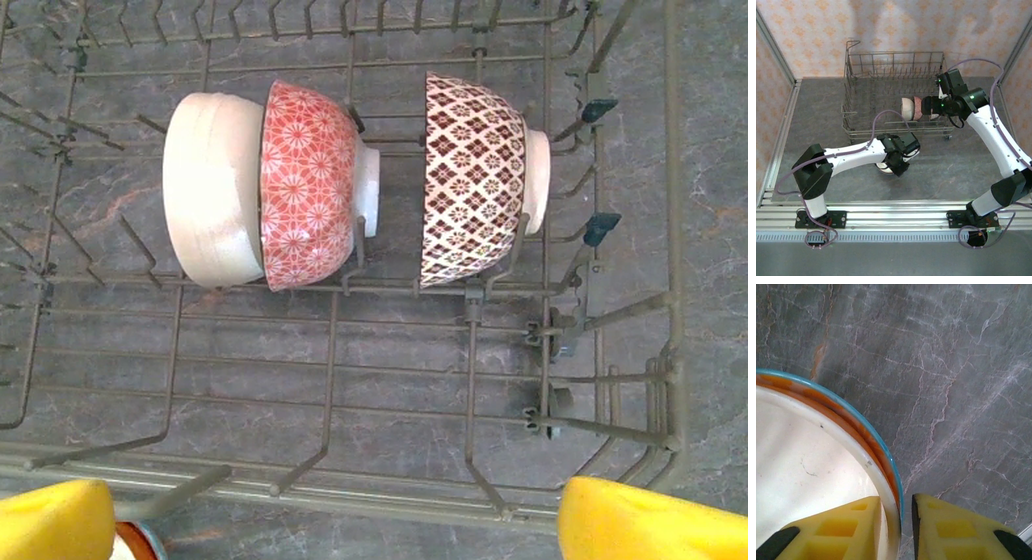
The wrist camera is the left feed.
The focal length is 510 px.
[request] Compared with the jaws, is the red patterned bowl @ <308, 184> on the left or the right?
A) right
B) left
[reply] B
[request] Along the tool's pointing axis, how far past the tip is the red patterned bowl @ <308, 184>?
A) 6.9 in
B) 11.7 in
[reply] A
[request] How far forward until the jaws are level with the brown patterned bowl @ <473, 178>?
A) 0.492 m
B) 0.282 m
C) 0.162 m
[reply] C
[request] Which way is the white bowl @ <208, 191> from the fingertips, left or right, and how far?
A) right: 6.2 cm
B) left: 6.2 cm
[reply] B
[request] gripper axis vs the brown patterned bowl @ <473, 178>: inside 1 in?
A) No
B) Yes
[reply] A
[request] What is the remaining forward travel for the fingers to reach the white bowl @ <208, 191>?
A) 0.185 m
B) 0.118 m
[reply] A
